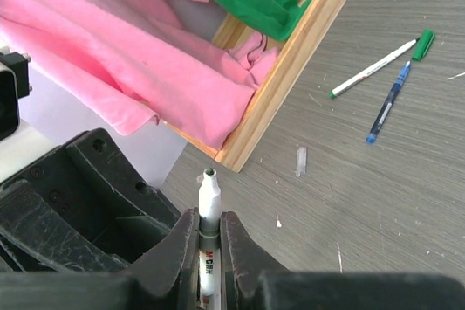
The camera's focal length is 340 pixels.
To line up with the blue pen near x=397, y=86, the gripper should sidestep right.
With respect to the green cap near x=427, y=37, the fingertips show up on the left side of the frame.
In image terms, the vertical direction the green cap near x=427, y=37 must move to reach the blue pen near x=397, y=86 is down.
